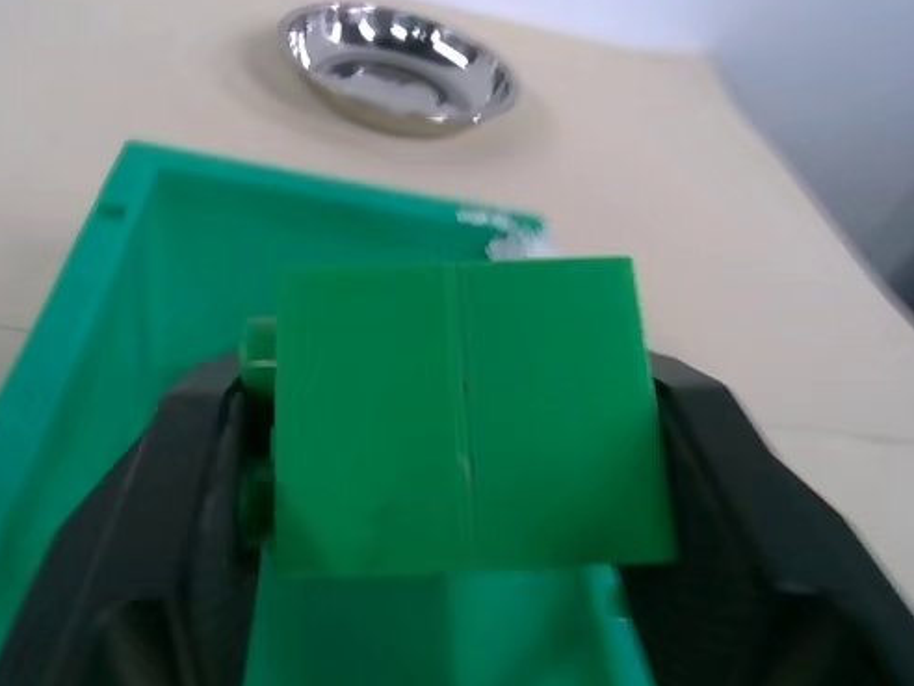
For this image, determine the depth of the green block at (459, 415).
(A) 3.3 cm
(B) 5.0 cm
(C) 7.7 cm
(C) 7.7 cm
For a 6.6 cm opening, is the green block at (459, 415) narrow enough?
(A) No
(B) Yes
(B) Yes
